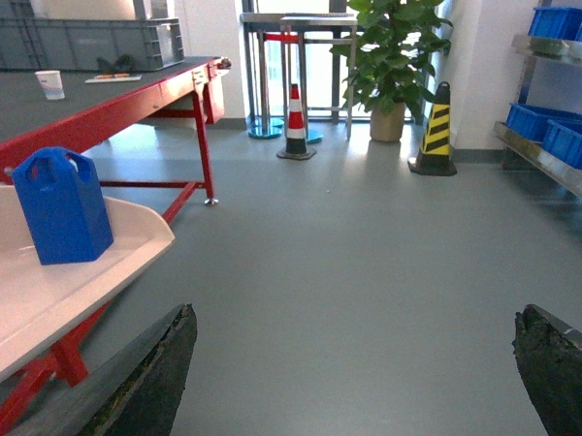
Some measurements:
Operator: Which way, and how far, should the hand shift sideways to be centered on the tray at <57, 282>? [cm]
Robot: 20.2 centimeters to the left, more or less.
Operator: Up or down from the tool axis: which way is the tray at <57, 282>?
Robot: The gripper should go down.
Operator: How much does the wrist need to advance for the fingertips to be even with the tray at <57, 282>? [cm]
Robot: 14.5 centimeters more.
